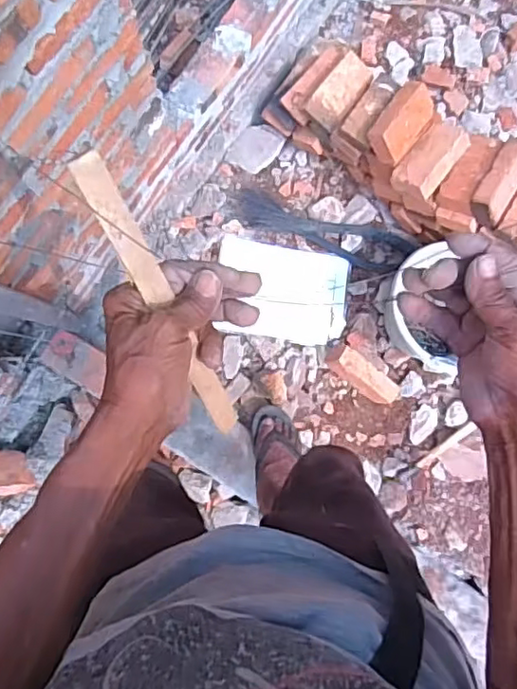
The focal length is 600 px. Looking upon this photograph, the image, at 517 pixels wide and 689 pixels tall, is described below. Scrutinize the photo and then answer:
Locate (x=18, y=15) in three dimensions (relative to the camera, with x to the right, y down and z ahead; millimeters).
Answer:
(-226, -310, 548)

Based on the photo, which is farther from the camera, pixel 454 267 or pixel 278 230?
pixel 278 230

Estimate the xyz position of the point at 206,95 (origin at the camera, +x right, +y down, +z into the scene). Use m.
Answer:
(-0.105, -0.505, 1.182)

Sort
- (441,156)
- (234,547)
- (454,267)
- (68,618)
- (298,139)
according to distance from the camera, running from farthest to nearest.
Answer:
(298,139) → (441,156) → (234,547) → (454,267) → (68,618)

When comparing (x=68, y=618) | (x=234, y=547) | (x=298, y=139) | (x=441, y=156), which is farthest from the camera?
(x=298, y=139)

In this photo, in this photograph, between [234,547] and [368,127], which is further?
[368,127]

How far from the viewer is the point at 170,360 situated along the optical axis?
14.98 inches

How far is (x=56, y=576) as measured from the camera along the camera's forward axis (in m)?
0.361

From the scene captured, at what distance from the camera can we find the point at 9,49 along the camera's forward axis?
1.859ft

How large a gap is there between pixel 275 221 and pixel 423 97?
42.6 centimetres

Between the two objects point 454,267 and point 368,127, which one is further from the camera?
point 368,127

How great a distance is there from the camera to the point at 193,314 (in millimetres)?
399

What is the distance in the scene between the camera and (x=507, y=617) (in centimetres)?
38.4

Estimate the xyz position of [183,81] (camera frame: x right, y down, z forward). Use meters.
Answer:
(-0.151, -0.533, 1.179)

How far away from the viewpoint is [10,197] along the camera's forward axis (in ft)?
2.472

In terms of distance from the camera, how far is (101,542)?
375 mm

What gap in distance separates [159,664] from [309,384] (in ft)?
3.617

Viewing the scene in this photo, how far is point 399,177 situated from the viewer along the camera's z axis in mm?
1173

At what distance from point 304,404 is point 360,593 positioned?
0.918 metres

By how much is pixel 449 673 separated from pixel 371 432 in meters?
0.970

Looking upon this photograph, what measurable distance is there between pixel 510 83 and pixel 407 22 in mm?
295

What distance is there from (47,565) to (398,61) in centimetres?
142.0

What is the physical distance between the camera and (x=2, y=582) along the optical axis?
1.152ft
